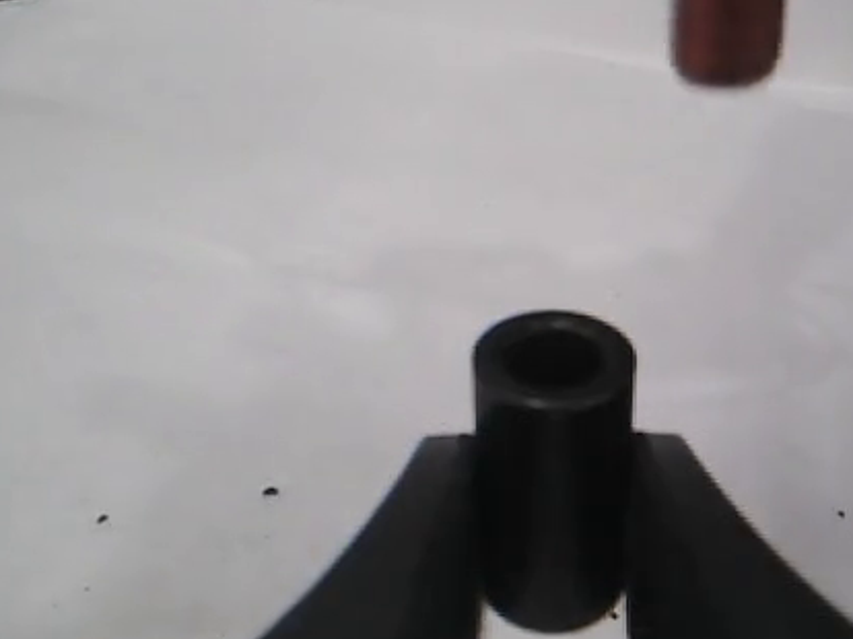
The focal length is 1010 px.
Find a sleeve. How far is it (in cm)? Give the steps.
Pixel: (553, 440)
Edge pixels: (554, 310), (554, 631)
Size in pixels = 631 − 310 = 321 px
Physical size ≈ 3.6 cm
Depth = focal length × physical size ÷ size in pixels = 1010 × 3.6 ÷ 321 = 11.3 cm
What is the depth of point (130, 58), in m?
0.58
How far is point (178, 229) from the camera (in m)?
0.42
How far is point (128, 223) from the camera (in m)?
0.42
